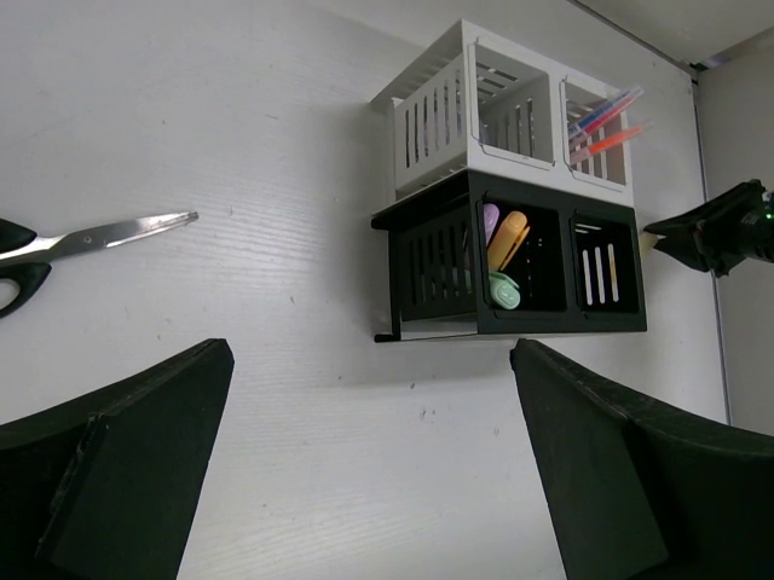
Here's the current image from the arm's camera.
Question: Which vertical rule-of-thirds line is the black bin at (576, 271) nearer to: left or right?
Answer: Right.

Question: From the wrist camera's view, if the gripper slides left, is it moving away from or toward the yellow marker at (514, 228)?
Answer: Away from.

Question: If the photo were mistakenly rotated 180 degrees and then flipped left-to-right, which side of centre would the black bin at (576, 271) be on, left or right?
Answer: Right.

